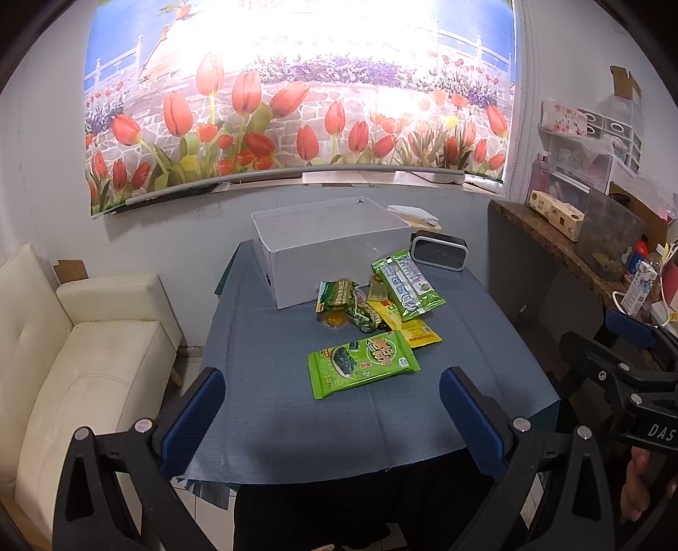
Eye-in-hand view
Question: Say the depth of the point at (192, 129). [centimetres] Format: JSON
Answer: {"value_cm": 51.8}

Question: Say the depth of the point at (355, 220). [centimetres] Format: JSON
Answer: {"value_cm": 66.2}

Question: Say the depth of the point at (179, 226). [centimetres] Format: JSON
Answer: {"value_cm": 71.6}

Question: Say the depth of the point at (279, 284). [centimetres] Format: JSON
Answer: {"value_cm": 44.0}

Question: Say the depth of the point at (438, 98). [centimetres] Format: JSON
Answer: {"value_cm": 57.3}

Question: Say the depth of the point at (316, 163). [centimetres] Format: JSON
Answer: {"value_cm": 66.5}

